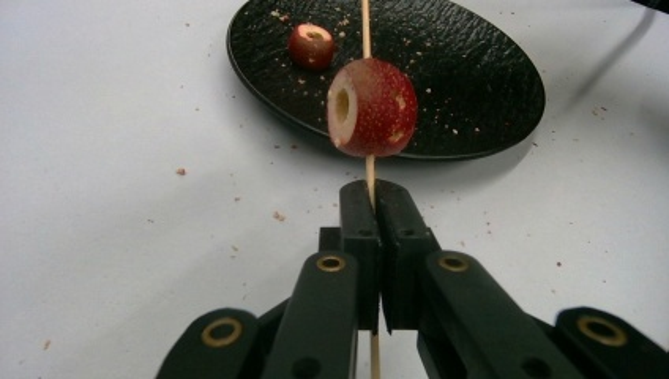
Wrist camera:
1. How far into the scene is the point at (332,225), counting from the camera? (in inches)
6.3
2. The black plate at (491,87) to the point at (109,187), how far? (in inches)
9.2
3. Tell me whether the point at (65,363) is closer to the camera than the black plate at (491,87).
yes
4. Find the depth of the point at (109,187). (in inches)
6.2
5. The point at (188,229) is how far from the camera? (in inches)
5.9
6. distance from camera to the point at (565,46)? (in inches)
12.6
